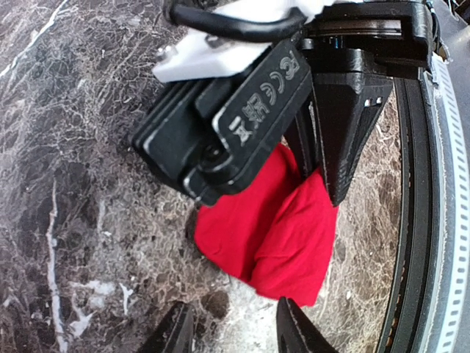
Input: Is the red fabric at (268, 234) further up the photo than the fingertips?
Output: Yes.
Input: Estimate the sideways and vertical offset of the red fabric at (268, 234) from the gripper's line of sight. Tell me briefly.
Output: Shift it 18 millimetres to the right and 6 millimetres up.
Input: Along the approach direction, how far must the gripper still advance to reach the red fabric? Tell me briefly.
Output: That'd be 42 millimetres.
